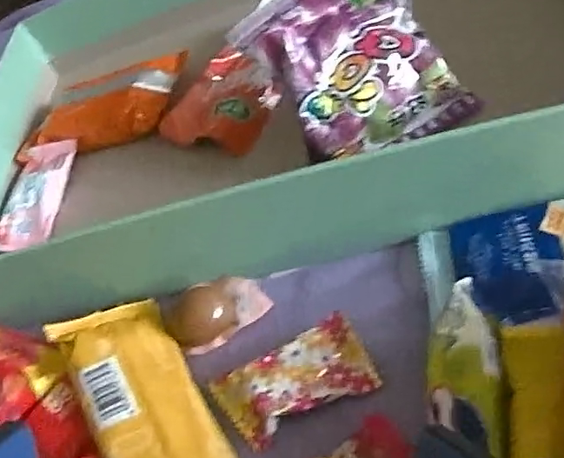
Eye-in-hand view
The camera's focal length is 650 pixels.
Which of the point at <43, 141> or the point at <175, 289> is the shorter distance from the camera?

point at <175, 289>

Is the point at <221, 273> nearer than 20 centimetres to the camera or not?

no

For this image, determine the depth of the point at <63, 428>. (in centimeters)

25.7

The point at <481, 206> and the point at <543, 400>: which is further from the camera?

point at <481, 206>

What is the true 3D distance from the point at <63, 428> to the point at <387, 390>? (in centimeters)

13.7

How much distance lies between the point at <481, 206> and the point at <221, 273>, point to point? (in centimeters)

11.7

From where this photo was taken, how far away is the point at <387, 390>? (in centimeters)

23.4

